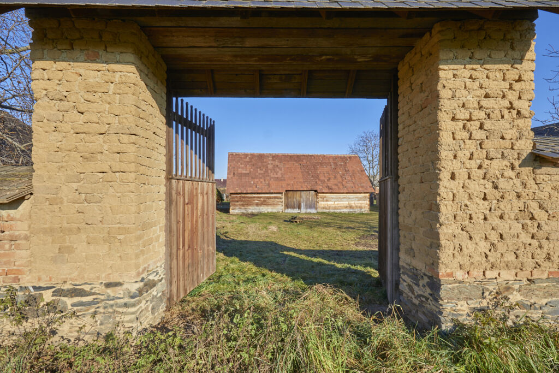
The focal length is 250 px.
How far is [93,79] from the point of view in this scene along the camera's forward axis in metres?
3.18

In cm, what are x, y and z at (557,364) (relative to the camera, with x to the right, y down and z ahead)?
(273, 175, 242)

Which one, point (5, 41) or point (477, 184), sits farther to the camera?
point (5, 41)

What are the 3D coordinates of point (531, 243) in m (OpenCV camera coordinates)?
(3.18, 0.72, 3.11)

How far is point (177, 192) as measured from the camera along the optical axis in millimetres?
4504

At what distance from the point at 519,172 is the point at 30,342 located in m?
6.28

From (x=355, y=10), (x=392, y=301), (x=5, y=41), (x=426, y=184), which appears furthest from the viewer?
(x=5, y=41)

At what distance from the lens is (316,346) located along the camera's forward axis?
8.70 ft

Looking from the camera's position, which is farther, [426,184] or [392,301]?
[392,301]

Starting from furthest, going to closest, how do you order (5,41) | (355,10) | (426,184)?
(5,41), (426,184), (355,10)

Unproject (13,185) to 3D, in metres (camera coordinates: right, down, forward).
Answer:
(-3.40, -0.01, 3.15)

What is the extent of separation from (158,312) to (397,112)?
518 centimetres

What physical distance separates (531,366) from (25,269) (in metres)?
5.72

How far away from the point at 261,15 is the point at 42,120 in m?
3.05

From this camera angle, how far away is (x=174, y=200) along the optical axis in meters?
4.39

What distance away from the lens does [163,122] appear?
414 centimetres

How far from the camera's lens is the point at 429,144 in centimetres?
330

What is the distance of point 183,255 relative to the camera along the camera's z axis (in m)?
4.62

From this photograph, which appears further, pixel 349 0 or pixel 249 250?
pixel 249 250

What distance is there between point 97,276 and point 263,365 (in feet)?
7.77

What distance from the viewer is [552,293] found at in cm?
312

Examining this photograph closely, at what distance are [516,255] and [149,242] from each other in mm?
4918

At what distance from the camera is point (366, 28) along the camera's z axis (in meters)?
3.29
